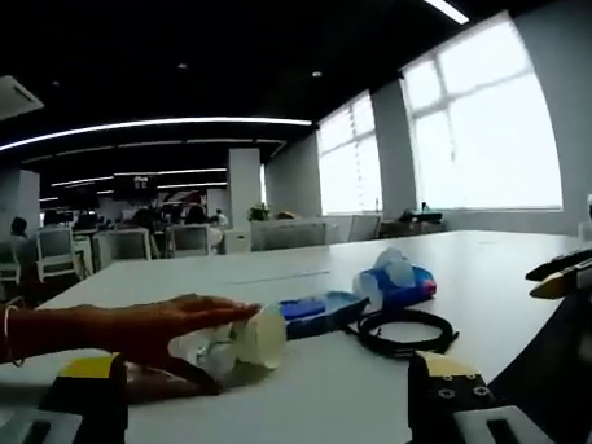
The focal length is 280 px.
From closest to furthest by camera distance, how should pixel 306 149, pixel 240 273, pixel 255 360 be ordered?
pixel 255 360 < pixel 240 273 < pixel 306 149

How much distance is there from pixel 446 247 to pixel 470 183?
172.4cm

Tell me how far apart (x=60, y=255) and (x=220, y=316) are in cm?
335.9

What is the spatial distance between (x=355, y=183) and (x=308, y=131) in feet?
6.472

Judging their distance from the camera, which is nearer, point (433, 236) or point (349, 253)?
point (349, 253)

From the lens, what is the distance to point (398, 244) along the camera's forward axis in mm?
1265

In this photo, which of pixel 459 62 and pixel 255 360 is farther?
pixel 459 62

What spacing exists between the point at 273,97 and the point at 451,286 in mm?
4736

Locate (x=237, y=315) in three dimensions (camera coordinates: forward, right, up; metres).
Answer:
(0.250, -0.056, -0.090)

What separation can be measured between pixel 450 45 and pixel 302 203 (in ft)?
13.501

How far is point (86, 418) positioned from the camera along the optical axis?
4.7 centimetres

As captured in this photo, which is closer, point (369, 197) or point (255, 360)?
point (255, 360)

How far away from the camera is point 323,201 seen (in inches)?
205.26

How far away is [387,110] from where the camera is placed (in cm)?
332.8

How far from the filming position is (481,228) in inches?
83.66

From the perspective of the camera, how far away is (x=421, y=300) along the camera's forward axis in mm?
439

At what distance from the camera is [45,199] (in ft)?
12.247

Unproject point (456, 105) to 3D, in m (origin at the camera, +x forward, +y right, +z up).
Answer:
(2.333, 1.703, 1.220)

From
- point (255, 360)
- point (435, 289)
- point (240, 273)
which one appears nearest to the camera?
point (255, 360)

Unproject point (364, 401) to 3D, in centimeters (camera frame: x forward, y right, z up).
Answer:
(19.4, 6.2, -15.3)

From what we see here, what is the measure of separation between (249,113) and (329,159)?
5.750 feet

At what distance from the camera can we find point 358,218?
3165mm

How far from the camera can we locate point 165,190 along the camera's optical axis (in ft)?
17.129
